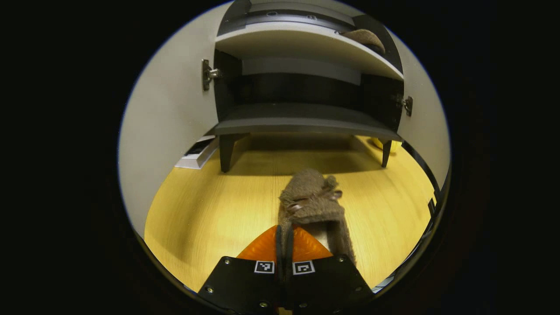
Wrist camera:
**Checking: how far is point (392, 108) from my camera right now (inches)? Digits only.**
11.5

